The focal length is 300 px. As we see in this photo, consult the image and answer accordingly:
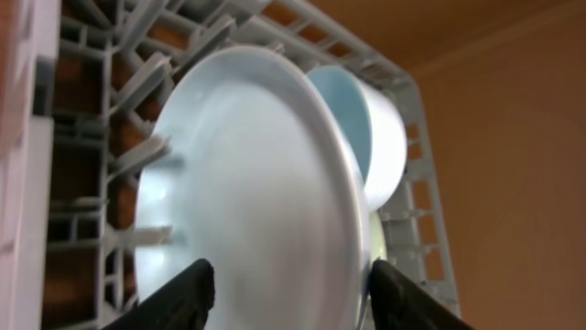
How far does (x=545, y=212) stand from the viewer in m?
0.449

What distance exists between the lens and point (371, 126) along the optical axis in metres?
0.175

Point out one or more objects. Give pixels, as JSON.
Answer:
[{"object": "light blue plate", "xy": [256, 211]}]

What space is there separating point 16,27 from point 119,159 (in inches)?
3.76

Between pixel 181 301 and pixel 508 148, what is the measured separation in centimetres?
58.7

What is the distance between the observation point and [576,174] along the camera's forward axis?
0.434 metres

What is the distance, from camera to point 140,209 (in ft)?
0.677

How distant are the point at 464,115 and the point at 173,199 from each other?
0.551 meters

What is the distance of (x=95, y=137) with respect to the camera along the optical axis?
215mm

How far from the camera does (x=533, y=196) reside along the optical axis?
463 millimetres

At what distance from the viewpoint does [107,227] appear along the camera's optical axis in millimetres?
207

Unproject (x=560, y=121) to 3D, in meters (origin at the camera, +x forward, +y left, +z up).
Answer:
(0.458, -0.421, 0.066)

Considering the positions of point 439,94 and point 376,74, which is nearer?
point 376,74

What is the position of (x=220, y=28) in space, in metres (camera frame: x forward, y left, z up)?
(0.235, 0.055, 0.107)

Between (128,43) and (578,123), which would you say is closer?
(128,43)

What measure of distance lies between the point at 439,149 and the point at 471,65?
172 mm

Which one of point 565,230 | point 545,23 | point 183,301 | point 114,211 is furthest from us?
point 545,23

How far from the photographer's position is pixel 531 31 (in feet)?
1.658
